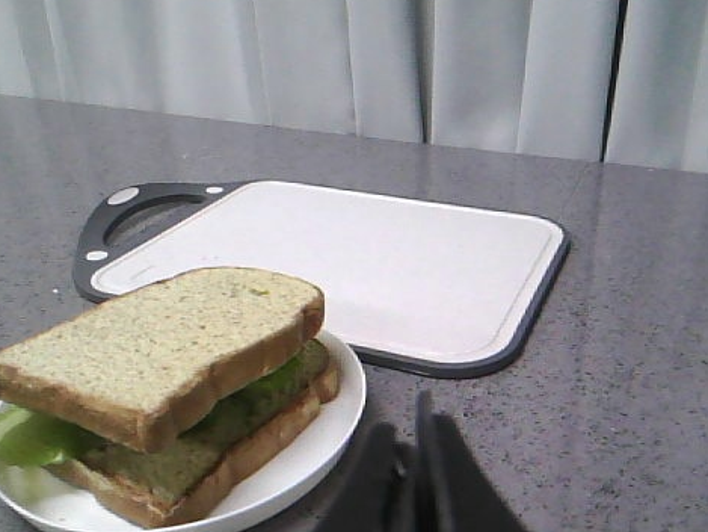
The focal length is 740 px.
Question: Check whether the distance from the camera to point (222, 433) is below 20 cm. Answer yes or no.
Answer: No

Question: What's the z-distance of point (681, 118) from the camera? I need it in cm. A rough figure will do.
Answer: Roughly 72 cm.

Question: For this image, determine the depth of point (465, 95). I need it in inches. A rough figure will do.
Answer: Roughly 31 in from the viewpoint.

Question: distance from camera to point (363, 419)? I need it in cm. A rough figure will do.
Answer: Close to 39 cm.

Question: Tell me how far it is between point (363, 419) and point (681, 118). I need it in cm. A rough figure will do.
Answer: They're about 51 cm apart.

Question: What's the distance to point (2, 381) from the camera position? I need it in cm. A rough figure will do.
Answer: It's about 34 cm away.

